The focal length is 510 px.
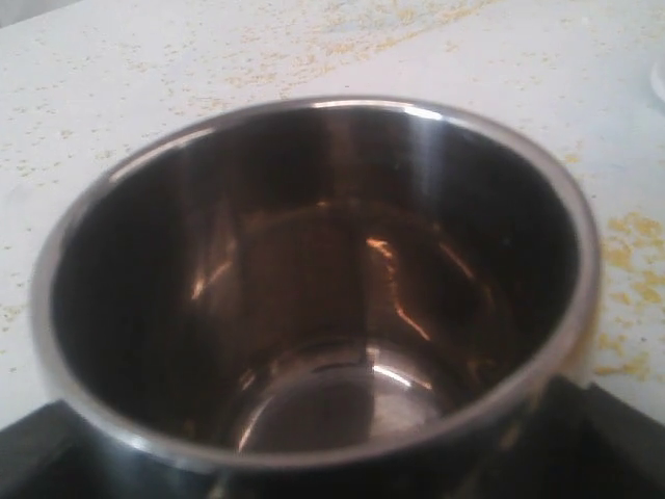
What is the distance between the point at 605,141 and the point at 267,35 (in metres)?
0.20

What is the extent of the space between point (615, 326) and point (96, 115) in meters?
0.26

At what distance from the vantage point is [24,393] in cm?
16.1

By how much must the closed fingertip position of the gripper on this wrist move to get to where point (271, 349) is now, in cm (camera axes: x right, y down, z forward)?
(-1.8, 0.1, 1.8)

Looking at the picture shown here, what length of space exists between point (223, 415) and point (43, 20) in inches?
14.51

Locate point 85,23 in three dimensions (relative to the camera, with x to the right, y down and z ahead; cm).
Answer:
(-17.3, -14.3, 36.5)

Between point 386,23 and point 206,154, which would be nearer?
point 206,154

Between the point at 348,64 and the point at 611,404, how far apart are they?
0.784 feet

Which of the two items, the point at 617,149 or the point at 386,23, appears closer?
the point at 617,149

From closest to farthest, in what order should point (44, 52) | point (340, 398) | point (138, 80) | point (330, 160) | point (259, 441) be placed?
point (259, 441), point (340, 398), point (330, 160), point (138, 80), point (44, 52)

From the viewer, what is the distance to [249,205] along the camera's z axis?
12.2 cm

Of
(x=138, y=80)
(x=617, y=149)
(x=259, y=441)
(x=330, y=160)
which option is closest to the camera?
(x=259, y=441)

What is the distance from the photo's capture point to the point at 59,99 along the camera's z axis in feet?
0.95

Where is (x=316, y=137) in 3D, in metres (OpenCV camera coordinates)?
(-0.003, -0.020, 0.118)

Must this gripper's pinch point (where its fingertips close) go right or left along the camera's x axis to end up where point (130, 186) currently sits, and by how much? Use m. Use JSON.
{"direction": "left", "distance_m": 0.042}

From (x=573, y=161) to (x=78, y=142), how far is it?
8.99 inches

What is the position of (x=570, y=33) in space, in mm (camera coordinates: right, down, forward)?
(127, -102, 273)

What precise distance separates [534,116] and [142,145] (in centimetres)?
18.0

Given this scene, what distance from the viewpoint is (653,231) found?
0.561 ft

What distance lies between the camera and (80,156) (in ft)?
0.82

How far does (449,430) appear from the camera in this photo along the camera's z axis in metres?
0.06

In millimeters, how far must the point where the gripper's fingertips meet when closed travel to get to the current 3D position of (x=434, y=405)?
30

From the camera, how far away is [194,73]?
0.965 ft

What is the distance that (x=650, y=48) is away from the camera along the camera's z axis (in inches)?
9.95

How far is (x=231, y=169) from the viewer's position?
0.12 metres

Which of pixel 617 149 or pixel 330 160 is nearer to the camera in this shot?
pixel 330 160

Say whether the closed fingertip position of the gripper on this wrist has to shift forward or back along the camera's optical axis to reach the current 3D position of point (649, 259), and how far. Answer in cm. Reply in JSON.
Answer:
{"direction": "forward", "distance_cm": 4.4}
